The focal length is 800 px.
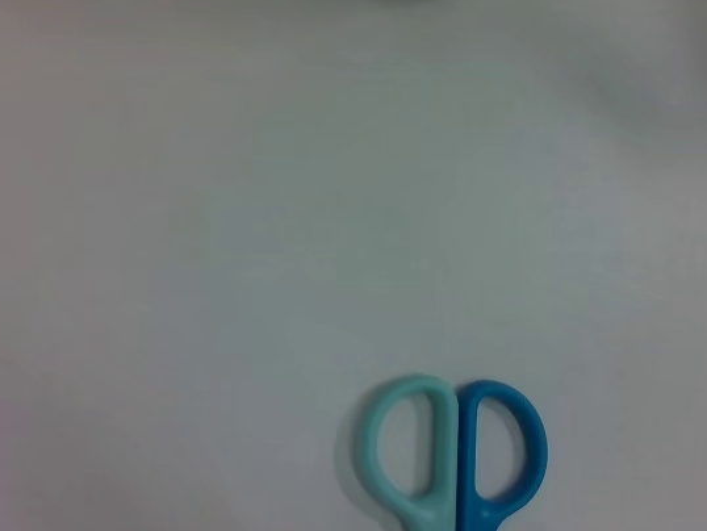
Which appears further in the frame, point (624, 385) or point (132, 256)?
point (624, 385)

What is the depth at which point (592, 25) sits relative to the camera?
25.7 cm

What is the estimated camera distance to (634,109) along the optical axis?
0.26 metres

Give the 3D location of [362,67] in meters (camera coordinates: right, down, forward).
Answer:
(0.002, -0.056, 0.228)

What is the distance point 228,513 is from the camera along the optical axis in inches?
7.74

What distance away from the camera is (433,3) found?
9.39 inches

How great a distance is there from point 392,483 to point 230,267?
0.231 ft

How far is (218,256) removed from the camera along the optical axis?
20.5cm

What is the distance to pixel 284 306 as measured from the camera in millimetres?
209

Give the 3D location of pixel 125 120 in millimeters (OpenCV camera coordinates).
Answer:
(-58, -37, 203)

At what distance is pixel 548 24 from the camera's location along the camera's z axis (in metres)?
0.25

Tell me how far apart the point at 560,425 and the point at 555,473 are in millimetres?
13

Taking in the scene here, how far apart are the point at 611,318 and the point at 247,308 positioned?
11.0 centimetres

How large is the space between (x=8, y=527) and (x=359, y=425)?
0.09 m

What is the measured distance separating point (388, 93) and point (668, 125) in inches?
3.76

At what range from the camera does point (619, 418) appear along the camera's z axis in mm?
238

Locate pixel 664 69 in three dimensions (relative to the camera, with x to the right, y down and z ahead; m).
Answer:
(0.100, -0.064, 0.263)

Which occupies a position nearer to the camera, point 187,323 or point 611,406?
point 187,323

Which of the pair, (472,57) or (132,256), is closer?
(132,256)

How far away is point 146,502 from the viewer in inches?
7.51
